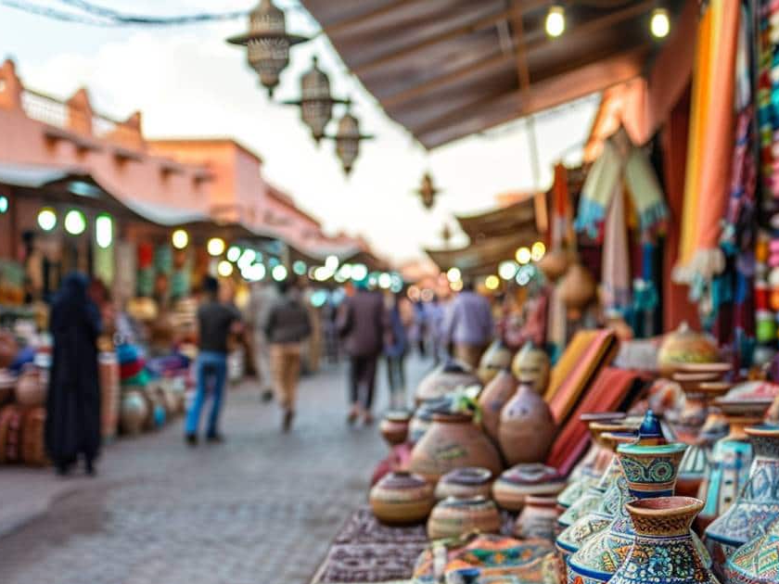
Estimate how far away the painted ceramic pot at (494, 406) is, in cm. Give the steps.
Endpoints: (510, 368), (485, 432)
True size ~ 31.8 cm
Apparent size = sqrt((510 - 485)**2 + (432 - 368)**2) = 69 px
Focal length ~ 1090 px
Distance = focal length * true size / apparent size = 1090 * 31.8 / 69 = 502.3 cm
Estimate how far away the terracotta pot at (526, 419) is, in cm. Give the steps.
Endpoints: (524, 383), (524, 463)
True size ~ 34.6 cm
Apparent size = 463 - 383 = 80 px
Distance = focal length * true size / apparent size = 1090 * 34.6 / 80 = 471.4 cm
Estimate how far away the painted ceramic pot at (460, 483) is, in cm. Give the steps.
Endpoints: (436, 485), (493, 481)
True size ~ 21.7 cm
Apparent size = sqrt((493 - 436)**2 + (485 - 481)**2) = 57 px
Distance = focal length * true size / apparent size = 1090 * 21.7 / 57 = 415.0 cm
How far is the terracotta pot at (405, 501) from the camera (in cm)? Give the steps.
Endpoints: (368, 498), (435, 498)
True size ~ 25.8 cm
Apparent size = 435 - 368 = 67 px
Distance = focal length * true size / apparent size = 1090 * 25.8 / 67 = 419.7 cm
